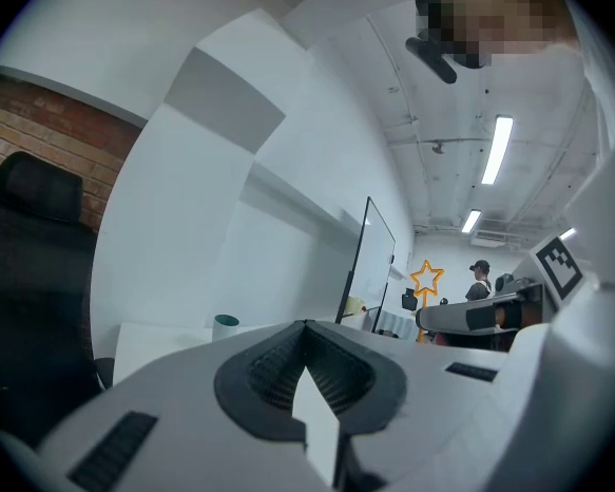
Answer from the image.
Compute the depth of the cup at (225, 321) in camera coordinates.
=> The camera is 42.6 centimetres from the cup at (225, 321).
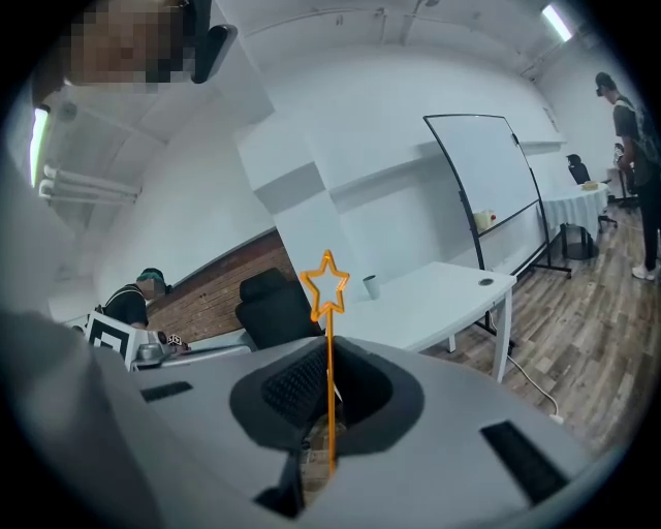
Compute the depth of the chair at (272, 307) in camera coordinates.
=> The camera is 100.8 centimetres from the chair at (272, 307).
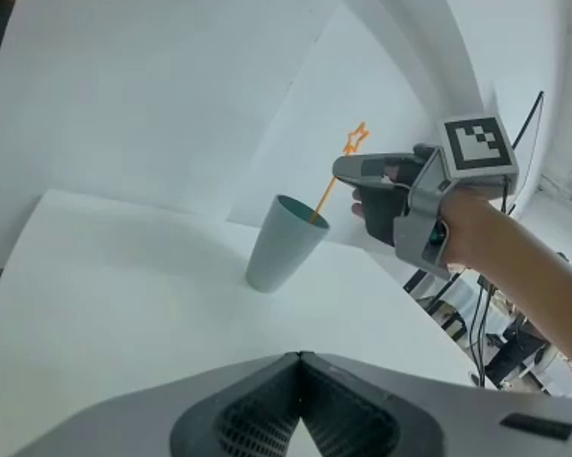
Compute the depth of the teal cup at (285, 244) in camera coordinates.
=> The camera is 27.1 centimetres from the teal cup at (285, 244).
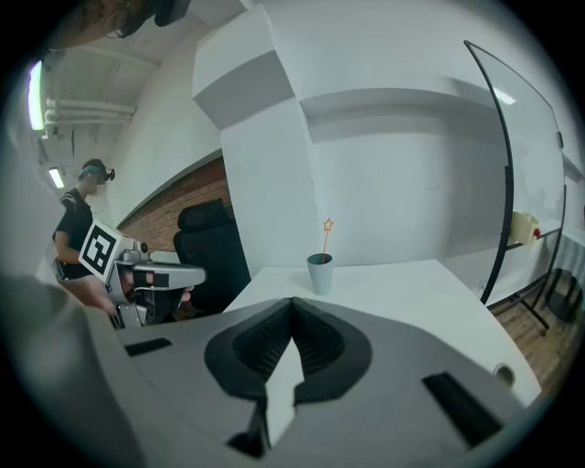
Compute the depth of the cup at (320, 273) in camera coordinates.
=> The camera is 36.7 centimetres from the cup at (320, 273).
